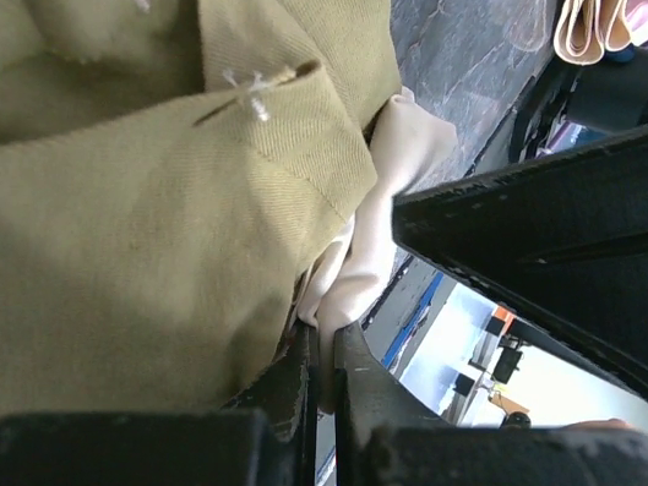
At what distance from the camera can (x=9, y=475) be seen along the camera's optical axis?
0.031 meters

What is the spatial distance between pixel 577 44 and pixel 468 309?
26.1 cm

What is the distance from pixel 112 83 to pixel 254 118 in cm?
2.5

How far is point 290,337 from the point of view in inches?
4.73

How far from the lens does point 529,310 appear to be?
0.379 feet

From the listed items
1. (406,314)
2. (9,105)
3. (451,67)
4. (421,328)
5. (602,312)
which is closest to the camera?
(9,105)

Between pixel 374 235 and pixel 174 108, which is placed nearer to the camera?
pixel 174 108

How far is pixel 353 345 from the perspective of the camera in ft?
0.361

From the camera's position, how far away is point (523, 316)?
0.117 meters

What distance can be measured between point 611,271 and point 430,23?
3.58 inches

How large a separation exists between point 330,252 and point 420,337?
0.216 meters

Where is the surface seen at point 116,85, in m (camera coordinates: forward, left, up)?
(0.069, 0.029, 0.022)

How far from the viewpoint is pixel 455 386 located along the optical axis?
2.296 feet

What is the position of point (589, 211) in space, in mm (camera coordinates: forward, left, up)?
(106, -60, 7)

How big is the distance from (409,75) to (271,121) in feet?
0.254

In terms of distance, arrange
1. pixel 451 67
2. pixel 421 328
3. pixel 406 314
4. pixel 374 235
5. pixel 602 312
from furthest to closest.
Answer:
pixel 421 328 > pixel 406 314 > pixel 451 67 > pixel 374 235 > pixel 602 312

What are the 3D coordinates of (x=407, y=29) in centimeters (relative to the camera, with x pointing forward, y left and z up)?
(13.7, -2.4, 6.0)

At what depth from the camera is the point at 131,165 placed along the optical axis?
0.237 ft

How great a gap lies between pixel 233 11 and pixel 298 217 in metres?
0.045

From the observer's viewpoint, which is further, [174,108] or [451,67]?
[451,67]

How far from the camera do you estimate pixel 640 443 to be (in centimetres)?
3.2

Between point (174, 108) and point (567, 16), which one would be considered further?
point (567, 16)

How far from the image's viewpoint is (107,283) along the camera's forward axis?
0.076m
